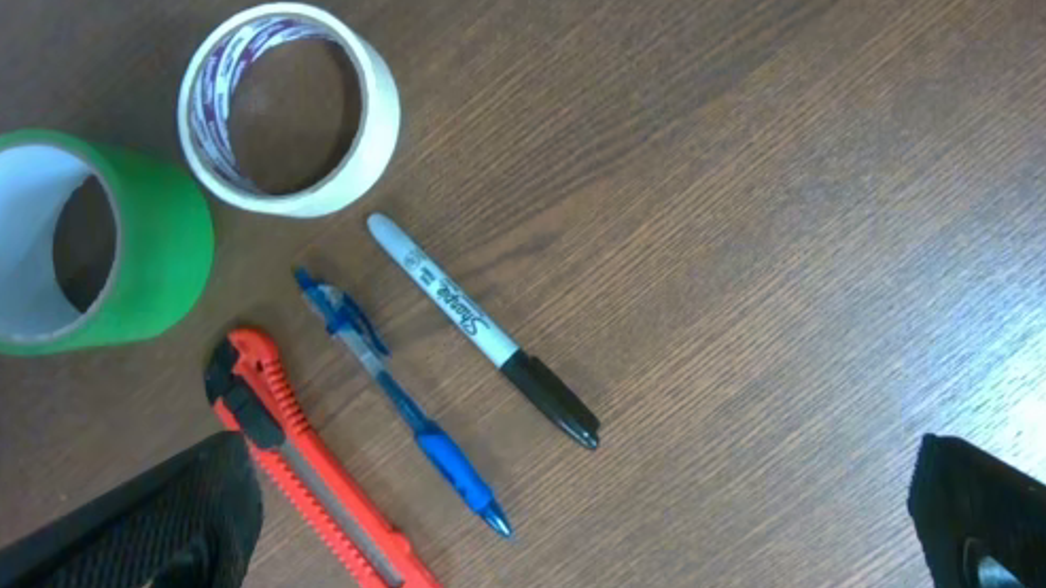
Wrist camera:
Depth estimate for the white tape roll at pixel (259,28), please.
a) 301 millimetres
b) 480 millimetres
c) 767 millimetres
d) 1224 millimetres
a) 301 millimetres
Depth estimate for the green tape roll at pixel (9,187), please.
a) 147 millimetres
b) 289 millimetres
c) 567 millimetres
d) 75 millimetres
b) 289 millimetres
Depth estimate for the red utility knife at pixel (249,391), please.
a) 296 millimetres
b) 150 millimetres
a) 296 millimetres
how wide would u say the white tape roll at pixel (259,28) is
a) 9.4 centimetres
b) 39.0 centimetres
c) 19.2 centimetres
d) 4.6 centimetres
a) 9.4 centimetres
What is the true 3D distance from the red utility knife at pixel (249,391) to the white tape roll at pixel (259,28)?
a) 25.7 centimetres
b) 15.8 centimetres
b) 15.8 centimetres
